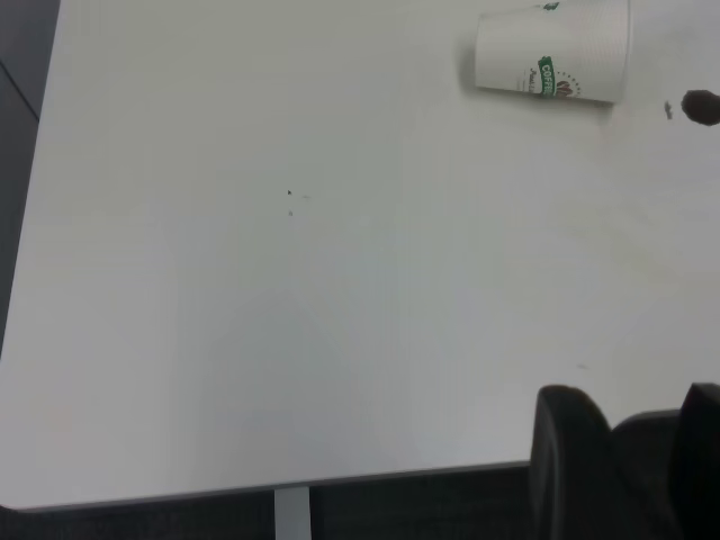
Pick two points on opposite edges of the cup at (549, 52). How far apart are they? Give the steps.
Actual size ≈ 12.2 cm
Edge pixels: (474, 52), (629, 52)
Size in pixels = 629 - 474 = 155 px
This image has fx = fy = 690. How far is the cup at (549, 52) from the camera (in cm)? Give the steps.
Depth = focal length × actual size / size in pixels = 690 × 12.2 / 155 = 54.3 cm
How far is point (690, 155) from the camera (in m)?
0.572
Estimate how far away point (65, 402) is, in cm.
49.8
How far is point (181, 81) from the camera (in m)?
0.632
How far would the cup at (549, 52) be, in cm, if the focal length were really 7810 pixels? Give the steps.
Depth = focal length × actual size / size in pixels = 7810 × 12.2 / 155 = 614.7 cm
